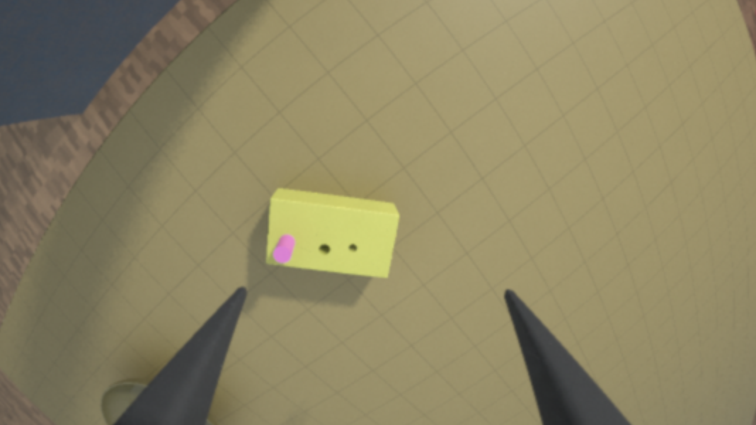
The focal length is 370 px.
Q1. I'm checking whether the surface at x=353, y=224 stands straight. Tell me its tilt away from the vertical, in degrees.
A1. 90

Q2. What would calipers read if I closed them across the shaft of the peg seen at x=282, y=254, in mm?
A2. 10

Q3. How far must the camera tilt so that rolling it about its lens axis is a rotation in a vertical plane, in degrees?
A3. 73

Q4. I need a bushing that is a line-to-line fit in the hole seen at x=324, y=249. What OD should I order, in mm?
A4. 7

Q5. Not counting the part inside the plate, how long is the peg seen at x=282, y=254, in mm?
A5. 19

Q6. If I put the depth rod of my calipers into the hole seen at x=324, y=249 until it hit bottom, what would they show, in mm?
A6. 11

